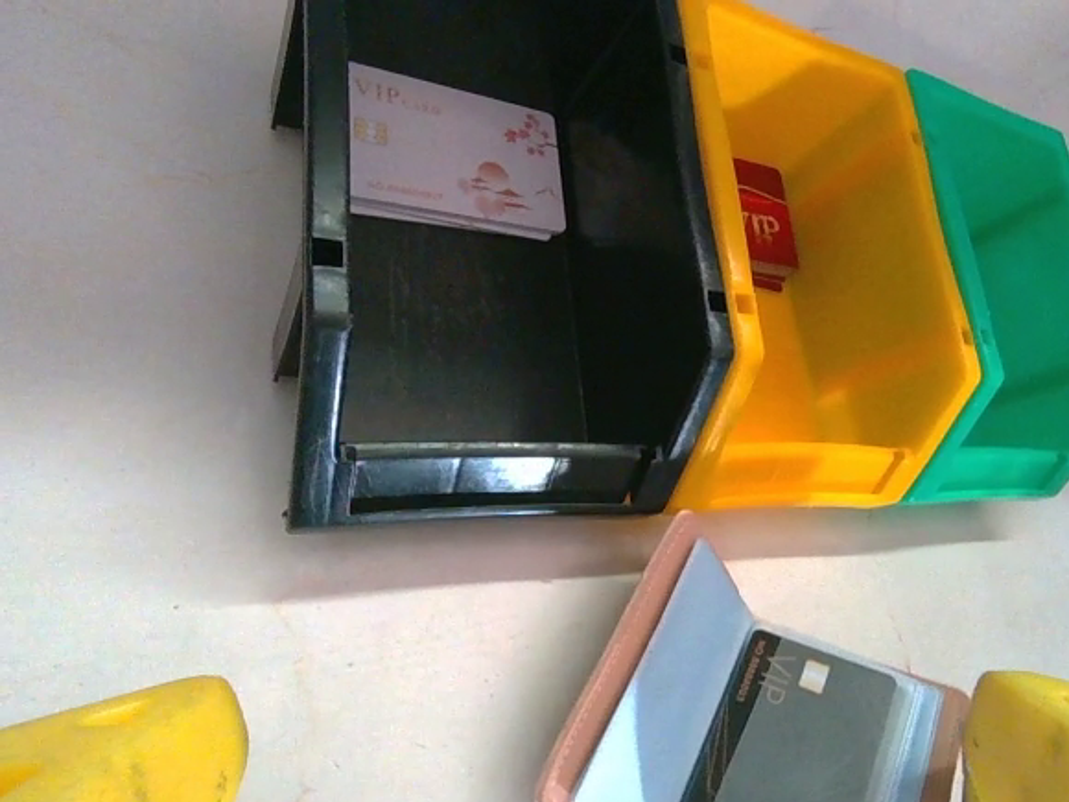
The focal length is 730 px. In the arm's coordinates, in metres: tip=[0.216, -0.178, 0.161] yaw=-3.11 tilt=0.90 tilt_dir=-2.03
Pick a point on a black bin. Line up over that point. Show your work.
Black bin: pixel (500, 476)
Going straight down, the gripper lands at: (351, 693)
Gap right in the picture ≈ 0.028 m
Gap up in the picture ≈ 0.061 m
Picture right, in the arm's axes = (cos(yaw), sin(yaw)) = (cos(-3.11), sin(-3.11)) = (-1.000, -0.032)
Picture up, in the arm's axes = (-sin(yaw), cos(yaw)) = (0.032, -1.000)
Move = gap right · picture right + gap up · picture up = 0.028 · (-1.000, -0.032) + 0.061 · (0.032, -1.000) = (-0.026, -0.062) m
New position = tip + move = (0.216, -0.178) + (-0.026, -0.062) = (0.190, -0.240) m
Length of the move = √((-0.026)² + (-0.062)²) = 0.067 m
Lined up already (within 0.02 m)? 0.067 ≥ 0.02, so no
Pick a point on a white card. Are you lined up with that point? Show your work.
White card: pixel (452, 155)
Going straight down, the gripper lands at: (351, 693)
Gap right in the picture ≈ 0.015 m
Gap up in the picture ≈ 0.188 m
Picture right, in the arm's axes = (cos(yaw), sin(yaw)) = (cos(-3.11), sin(-3.11)) = (-1.000, -0.032)
Picture up, in the arm's axes = (-sin(yaw), cos(yaw)) = (0.032, -1.000)
Move = gap right · picture right + gap up · picture up = 0.015 · (-1.000, -0.032) + 0.188 · (0.032, -1.000) = (-0.009, -0.188) m
New position = tip + move = (0.216, -0.178) + (-0.009, -0.188) = (0.207, -0.366) m
Length of the move = √((-0.009)² + (-0.188)²) = 0.188 m
Lined up (within 0.02 m)? 0.188 ≥ 0.02, so no
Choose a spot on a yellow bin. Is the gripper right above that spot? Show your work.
Yellow bin: pixel (830, 471)
Going straight down, the gripper lands at: (351, 693)
Gap right in the picture ≈ 0.162 m
Gap up in the picture ≈ 0.080 m
Picture right, in the arm's axes = (cos(yaw), sin(yaw)) = (cos(-3.11), sin(-3.11)) = (-1.000, -0.032)
Picture up, in the arm's axes = (-sin(yaw), cos(yaw)) = (0.032, -1.000)
Move = gap right · picture right + gap up · picture up = 0.162 · (-1.000, -0.032) + 0.080 · (0.032, -1.000) = (-0.159, -0.085) m
New position = tip + move = (0.216, -0.178) + (-0.159, -0.085) = (0.057, -0.263) m
Length of the move = √((-0.159)² + (-0.085)²) = 0.180 m
Lined up (within 0.02 m)? 0.180 ≥ 0.02, so no
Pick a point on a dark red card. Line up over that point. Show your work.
Dark red card: pixel (765, 225)
Going straight down, the gripper lands at: (351, 693)
Gap right in the picture ≈ 0.165 m
Gap up in the picture ≈ 0.205 m
Picture right, in the arm's axes = (cos(yaw), sin(yaw)) = (cos(-3.11), sin(-3.11)) = (-1.000, -0.032)
Picture up, in the arm's axes = (-sin(yaw), cos(yaw)) = (0.032, -1.000)
Move = gap right · picture right + gap up · picture up = 0.165 · (-1.000, -0.032) + 0.205 · (0.032, -1.000) = (-0.158, -0.210) m
New position = tip + move = (0.216, -0.178) + (-0.158, -0.210) = (0.058, -0.388) m
Length of the move = √((-0.158)² + (-0.210)²) = 0.263 m
Lined up already (within 0.02 m)? 0.263 ≥ 0.02, so no
